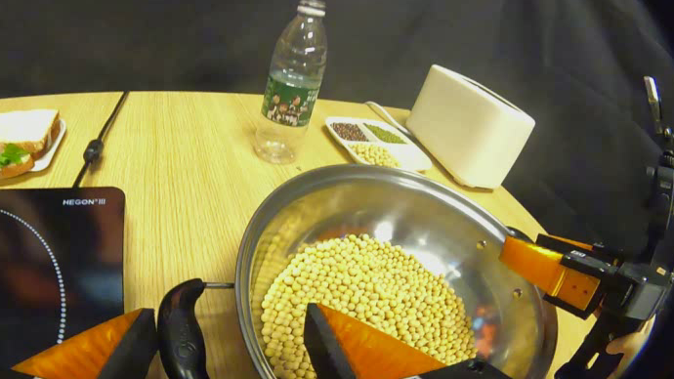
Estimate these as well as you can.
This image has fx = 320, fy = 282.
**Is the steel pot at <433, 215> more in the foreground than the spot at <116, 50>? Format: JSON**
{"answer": true}

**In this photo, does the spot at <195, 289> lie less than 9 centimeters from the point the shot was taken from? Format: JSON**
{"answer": false}

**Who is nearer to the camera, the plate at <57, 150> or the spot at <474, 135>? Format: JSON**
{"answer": "plate at <57, 150>"}

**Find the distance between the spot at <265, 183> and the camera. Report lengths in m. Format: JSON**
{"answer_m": 0.361}

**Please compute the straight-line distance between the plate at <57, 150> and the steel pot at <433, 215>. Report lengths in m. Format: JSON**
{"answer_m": 0.442}

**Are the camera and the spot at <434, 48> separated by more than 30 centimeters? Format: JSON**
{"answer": true}

